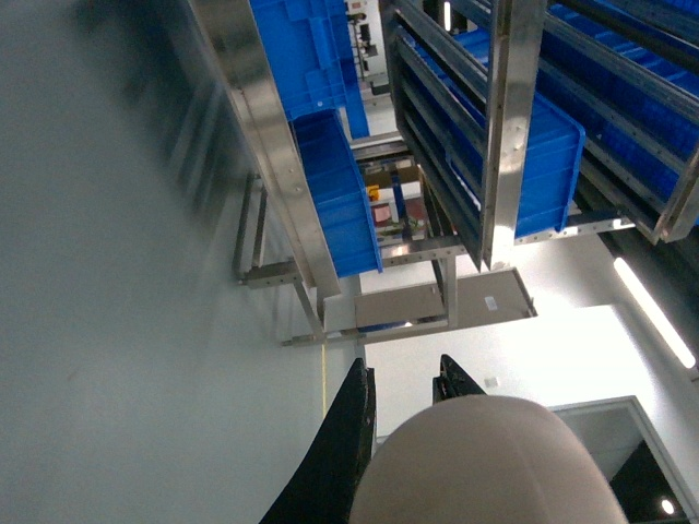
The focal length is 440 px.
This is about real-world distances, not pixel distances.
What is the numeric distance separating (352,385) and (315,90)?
3.271 ft

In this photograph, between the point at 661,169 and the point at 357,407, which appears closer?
the point at 357,407

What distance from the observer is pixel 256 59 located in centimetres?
84.2

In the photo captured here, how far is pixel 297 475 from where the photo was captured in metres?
0.081

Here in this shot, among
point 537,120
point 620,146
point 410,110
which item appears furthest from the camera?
point 410,110

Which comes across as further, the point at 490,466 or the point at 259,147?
the point at 259,147

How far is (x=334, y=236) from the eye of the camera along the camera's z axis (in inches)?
50.68

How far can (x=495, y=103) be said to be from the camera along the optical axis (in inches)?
37.09

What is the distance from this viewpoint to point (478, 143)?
118.9cm

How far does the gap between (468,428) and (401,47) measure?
190.1 cm

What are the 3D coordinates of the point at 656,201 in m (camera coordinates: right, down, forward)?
(0.895, -0.222, 1.317)

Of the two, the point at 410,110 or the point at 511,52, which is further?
the point at 410,110

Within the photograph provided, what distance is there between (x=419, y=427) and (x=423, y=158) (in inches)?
70.57

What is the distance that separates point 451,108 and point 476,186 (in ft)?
0.872

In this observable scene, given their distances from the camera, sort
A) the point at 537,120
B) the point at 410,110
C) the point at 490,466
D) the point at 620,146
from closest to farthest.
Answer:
the point at 490,466 < the point at 537,120 < the point at 620,146 < the point at 410,110

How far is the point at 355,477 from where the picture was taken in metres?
0.078

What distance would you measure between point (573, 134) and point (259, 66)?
0.753m

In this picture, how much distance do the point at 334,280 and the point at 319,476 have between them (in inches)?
51.19

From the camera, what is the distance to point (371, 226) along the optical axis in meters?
1.242

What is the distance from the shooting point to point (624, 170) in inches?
55.95

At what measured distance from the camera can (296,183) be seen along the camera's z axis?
1.086m

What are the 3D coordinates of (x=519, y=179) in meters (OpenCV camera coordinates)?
(0.400, -0.240, 1.103)

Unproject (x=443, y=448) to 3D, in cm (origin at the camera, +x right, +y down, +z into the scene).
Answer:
(1.5, 3.0, 7.6)
